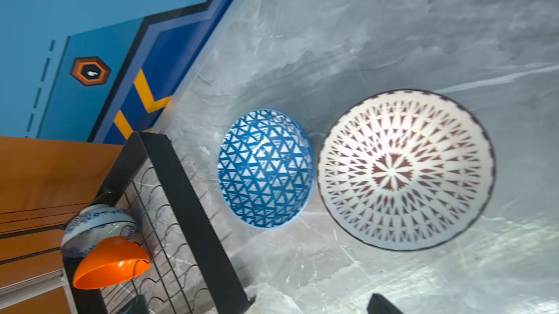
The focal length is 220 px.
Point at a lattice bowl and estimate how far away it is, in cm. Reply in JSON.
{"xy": [406, 169], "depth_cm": 20.2}
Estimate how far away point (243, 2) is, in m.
0.30
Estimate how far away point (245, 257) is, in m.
0.32
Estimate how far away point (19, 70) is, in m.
0.26
